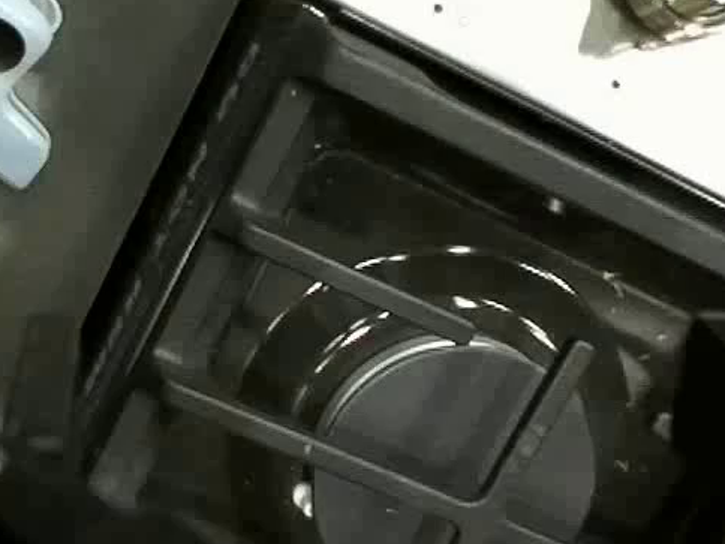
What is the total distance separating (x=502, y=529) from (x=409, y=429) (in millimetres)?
48

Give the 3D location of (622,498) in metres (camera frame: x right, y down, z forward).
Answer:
(0.106, 0.094, 0.483)

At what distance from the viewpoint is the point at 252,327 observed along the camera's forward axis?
43.2 cm

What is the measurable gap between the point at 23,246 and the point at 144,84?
0.276 feet

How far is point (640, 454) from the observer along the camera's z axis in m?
0.48

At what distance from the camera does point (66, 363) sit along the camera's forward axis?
0.14 meters

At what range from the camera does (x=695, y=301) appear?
465mm

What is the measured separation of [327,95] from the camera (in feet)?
1.21

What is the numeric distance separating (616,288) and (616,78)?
98mm

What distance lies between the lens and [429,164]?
1.404ft

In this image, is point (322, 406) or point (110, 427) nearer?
point (110, 427)

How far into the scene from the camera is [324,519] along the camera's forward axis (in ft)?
1.40

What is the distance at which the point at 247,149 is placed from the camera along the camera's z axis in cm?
36.6

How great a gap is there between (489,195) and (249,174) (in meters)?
0.11

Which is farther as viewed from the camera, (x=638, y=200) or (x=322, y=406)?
(x=322, y=406)

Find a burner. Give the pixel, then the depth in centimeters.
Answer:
(453,439), 42.1 centimeters

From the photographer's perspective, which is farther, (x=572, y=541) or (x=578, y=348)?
(x=572, y=541)

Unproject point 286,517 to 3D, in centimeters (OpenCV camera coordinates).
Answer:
(-3.1, 9.9, 44.7)
